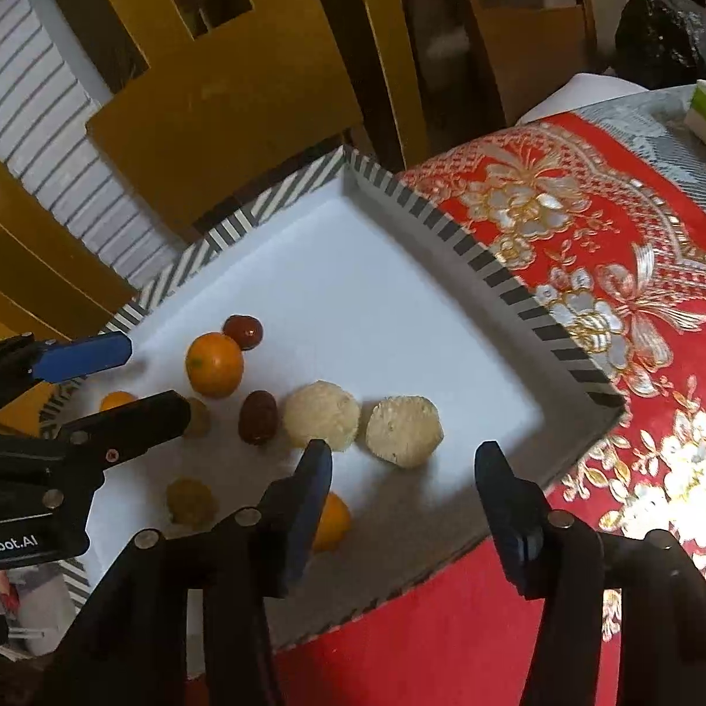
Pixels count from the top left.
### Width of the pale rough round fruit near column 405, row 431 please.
Roughly 3.1 centimeters.

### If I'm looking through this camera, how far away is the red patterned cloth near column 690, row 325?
About 15.7 centimeters from the camera.

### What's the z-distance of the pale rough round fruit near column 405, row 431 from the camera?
Estimated at 14.5 centimeters.

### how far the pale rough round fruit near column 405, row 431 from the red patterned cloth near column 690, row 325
Just about 17.4 centimeters.

